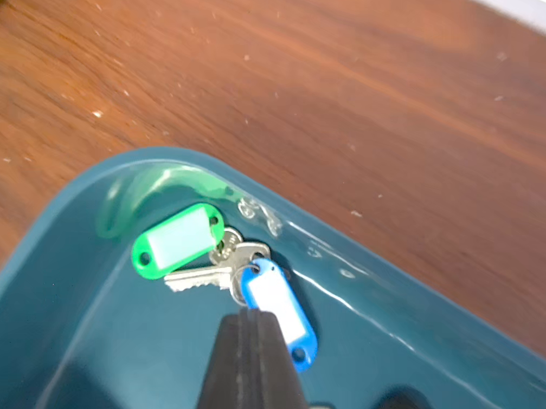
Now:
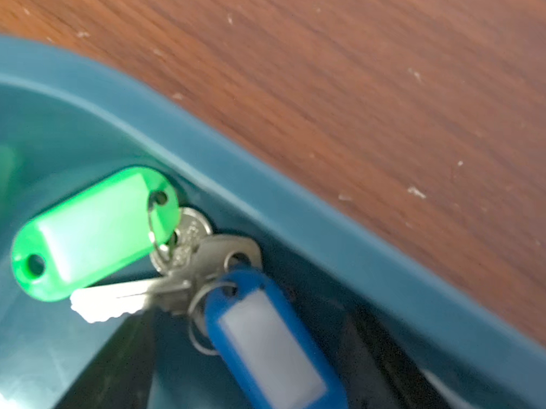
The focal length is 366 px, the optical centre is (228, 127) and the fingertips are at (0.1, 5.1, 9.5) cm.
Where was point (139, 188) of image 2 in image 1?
[203, 214]
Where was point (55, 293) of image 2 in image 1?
[155, 274]
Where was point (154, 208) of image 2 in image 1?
[212, 226]
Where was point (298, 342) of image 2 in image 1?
[291, 303]
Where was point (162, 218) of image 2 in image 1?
[215, 232]
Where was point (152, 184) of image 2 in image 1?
[209, 213]
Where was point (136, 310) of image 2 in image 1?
[200, 284]
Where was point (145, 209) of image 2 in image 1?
[208, 225]
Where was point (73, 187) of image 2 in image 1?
[164, 215]
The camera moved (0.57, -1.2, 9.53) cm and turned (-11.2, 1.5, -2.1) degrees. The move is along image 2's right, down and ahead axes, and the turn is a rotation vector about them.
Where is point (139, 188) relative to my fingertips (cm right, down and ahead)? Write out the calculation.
Match in image 1: (203, 214)
Lens distortion: small
Without the rotation = (203, 214) rotated by (11.2, -1.5, 2.1) degrees = (192, 140)
Disparity in x = 192 - 139 = 53 px
Pixels from centre = 192 - 228 = -36 px
Depth = (focal length * move right - pixels from centre * move ahead) / disparity = (366 * 0.57 - (-36) * 9.53) / 53 = (208.62 - (-343.08)) / 53 = 551.7 / 53 = 10.4 cm
Right of the camera = (x - centre x) * depth / focal length = (139 - 228) * 10.4 / 366 = -2.5 cm
Down from the camera = (y - centre y) * depth / focal length = (188 - 127) * 10.4 / 366 = 1.7 cm
From the fingertips = (right, down, depth) - fingertips = (-2.5, 1.7, 10.4) - (0.1, 5.1, 9.5) = (-2.6, -3.4, 0.9) cm
Between the fingers? no
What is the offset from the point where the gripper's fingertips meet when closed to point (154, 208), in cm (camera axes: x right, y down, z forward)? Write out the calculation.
Match in image 1: (212, 226)
Lens distortion: small, but non-square pixels can throw off triangulation
Estimated depth: about 9.6 cm
Right of the camera = (x - centre x) * depth / focal length = (154 - 228) * 9.6 / 366 = -1.9 cm
Down from the camera = (y - centre y) * depth / focal length = (208 - 127) * 9.6 / 366 = 2.1 cm
From the fingertips = (right, down, depth) - fingertips = (-1.9, 2.1, 9.6) - (0.1, 5.1, 9.5) = (-2.0, -3.0, 0.1) cm
Between the fingers? no
